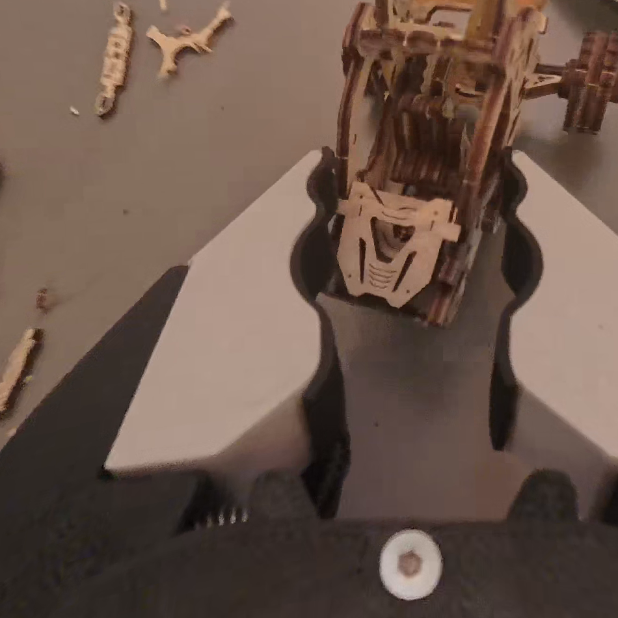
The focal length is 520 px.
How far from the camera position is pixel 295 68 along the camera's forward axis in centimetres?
20.6

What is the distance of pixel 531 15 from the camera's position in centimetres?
11.8

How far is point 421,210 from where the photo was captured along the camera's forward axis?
0.430 feet

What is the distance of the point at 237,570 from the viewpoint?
0.188ft

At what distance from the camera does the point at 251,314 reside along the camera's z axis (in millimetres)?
87

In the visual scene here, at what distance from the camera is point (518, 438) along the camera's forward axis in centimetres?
7.4

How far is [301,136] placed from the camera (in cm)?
20.1

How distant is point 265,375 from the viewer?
7.8 cm

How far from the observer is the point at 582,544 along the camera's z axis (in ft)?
0.171
